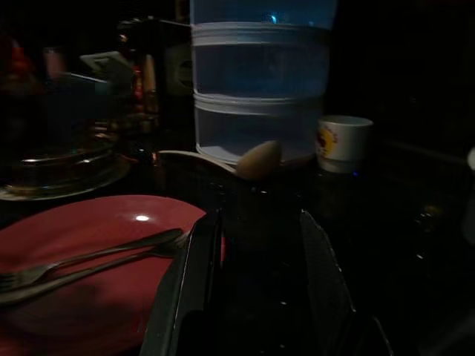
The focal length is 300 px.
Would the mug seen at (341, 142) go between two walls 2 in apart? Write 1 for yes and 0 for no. 0
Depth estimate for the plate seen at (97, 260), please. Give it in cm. 28.1 cm
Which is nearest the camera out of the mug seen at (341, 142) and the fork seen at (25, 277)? the fork
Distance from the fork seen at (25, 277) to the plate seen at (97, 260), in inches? 2.2 in
